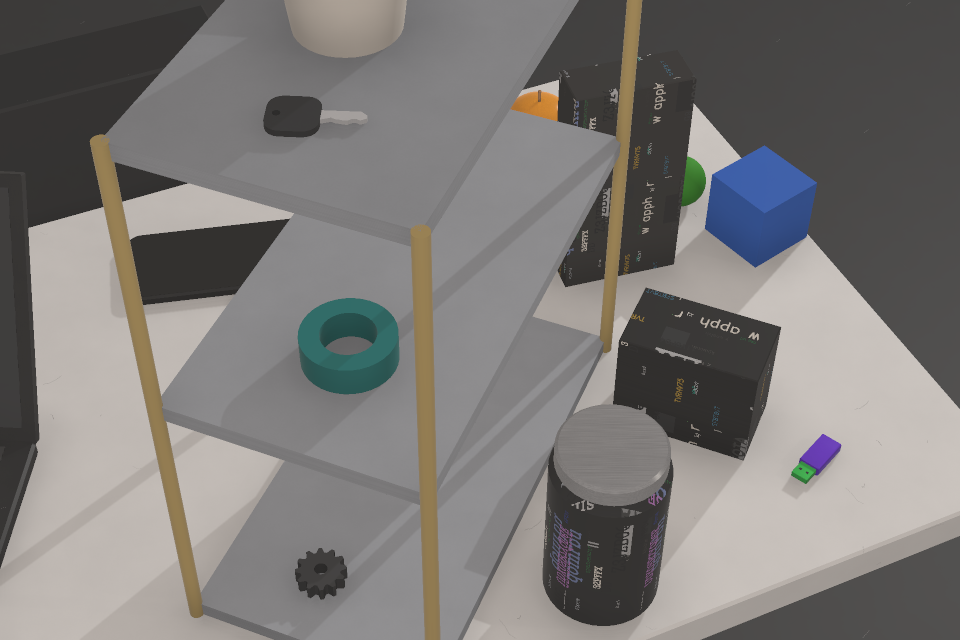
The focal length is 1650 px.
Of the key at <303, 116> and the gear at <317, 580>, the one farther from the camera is the gear.
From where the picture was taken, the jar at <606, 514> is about 94cm away.
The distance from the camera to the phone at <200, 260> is 124cm.
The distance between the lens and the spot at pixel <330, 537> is 106cm.
